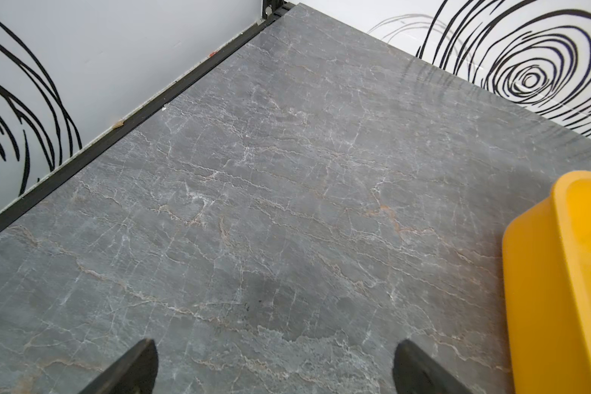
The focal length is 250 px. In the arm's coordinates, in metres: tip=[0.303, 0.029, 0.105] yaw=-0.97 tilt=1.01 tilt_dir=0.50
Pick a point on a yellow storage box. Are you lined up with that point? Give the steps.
Yellow storage box: at (571, 243)
Where the gripper would land if lowered vertically: (255, 355)
Offset right in the image ≈ 0.214 m
Offset up in the image ≈ 0.062 m
Image right, in the arm's axes = (cos(yaw), sin(yaw)) = (cos(-0.97), sin(-0.97)) = (0.565, -0.825)
Image up, in the arm's axes = (-sin(yaw), cos(yaw)) = (0.825, 0.565)
Move = offset right * image right + offset up * image up = 0.214 * (0.565, -0.825) + 0.062 * (0.825, 0.565) = (0.172, -0.142) m
Target = tip + move = (0.303, 0.029) + (0.172, -0.142) = (0.475, -0.113) m
Length of the move = sqrt(0.172^2 + (-0.142)^2) = 0.223 m
Lined up (within 0.02 m)? 0.223 >= 0.02, so no
